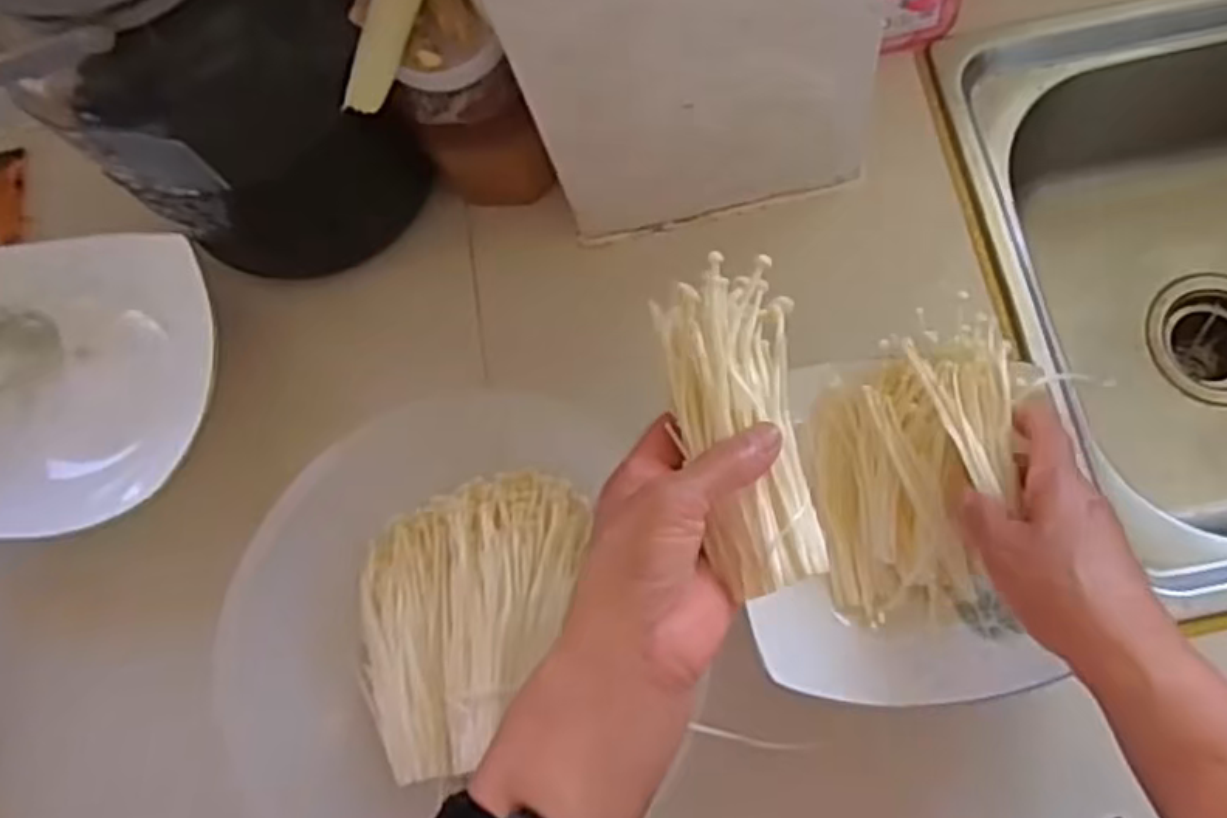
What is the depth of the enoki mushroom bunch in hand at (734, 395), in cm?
44.2
